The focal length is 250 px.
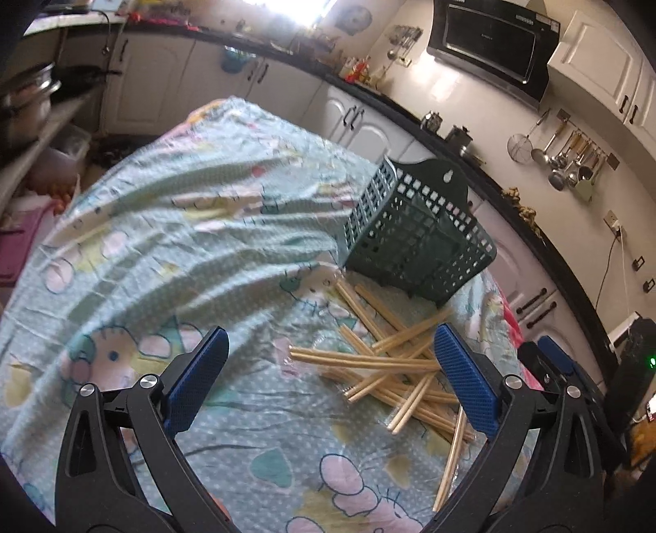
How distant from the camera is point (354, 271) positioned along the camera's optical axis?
0.946 feet

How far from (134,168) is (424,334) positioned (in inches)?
15.66

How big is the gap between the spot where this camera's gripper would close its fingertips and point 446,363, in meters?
0.064

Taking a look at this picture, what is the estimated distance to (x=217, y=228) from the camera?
0.230 meters

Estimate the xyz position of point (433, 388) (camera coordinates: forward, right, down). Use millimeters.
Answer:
(224, 111, 133)

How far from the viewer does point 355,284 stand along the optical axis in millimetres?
277

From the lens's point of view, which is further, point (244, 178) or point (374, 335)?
point (244, 178)

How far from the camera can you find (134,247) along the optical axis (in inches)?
6.58

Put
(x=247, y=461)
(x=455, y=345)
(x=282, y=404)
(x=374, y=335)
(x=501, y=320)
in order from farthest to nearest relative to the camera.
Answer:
(x=501, y=320) → (x=374, y=335) → (x=282, y=404) → (x=247, y=461) → (x=455, y=345)

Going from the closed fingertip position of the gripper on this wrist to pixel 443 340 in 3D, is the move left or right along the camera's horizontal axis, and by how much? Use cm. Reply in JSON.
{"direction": "right", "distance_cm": 5.1}

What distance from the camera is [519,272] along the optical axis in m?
0.642

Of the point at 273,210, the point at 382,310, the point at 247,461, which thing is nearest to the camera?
the point at 247,461

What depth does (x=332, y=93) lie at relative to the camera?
1251 millimetres

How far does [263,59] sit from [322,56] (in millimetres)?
739

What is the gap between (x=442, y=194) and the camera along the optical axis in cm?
29.8

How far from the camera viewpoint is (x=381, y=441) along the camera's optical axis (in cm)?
16.0

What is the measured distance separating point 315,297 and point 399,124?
99.1 cm

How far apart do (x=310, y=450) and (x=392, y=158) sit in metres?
1.082

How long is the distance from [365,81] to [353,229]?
71.83 inches

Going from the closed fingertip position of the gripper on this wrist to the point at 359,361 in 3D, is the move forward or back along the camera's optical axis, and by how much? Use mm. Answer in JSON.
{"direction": "forward", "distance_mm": 53}

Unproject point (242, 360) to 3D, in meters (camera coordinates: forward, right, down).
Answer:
(0.159, -0.059, 0.069)

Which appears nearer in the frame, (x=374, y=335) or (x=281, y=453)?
(x=281, y=453)

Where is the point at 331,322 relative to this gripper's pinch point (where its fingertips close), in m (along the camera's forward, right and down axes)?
(0.095, 0.004, 0.020)

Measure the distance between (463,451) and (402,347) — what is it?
0.141 metres

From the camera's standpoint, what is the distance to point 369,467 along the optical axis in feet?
0.462

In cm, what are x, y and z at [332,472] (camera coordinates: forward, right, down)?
(12.4, 0.3, 14.0)
